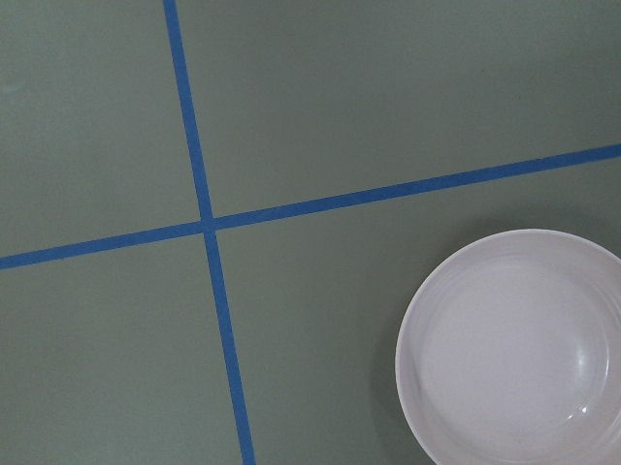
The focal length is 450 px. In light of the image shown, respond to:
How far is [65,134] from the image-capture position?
37.0cm

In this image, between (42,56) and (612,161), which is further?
(42,56)

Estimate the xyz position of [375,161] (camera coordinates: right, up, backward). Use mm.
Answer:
(51, 58, -359)

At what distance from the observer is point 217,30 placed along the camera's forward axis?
0.37 metres

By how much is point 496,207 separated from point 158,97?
28.5 centimetres

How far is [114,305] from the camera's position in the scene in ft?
1.20

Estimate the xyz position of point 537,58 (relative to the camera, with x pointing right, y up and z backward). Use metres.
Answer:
(0.179, 0.139, -0.355)

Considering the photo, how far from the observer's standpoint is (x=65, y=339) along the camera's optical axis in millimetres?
367

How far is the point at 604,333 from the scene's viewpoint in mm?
340

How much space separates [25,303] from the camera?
0.37m

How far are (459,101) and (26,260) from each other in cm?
37.4

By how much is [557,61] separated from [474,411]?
0.28m

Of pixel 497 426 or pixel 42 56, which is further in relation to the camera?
pixel 42 56

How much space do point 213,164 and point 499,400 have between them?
290 millimetres

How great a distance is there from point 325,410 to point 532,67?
317mm

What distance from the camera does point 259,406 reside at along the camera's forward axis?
359 millimetres

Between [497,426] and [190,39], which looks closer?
[497,426]

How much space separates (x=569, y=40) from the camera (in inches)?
13.96

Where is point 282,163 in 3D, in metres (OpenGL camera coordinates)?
(-0.022, 0.057, -0.362)

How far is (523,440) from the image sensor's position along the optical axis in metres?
0.34
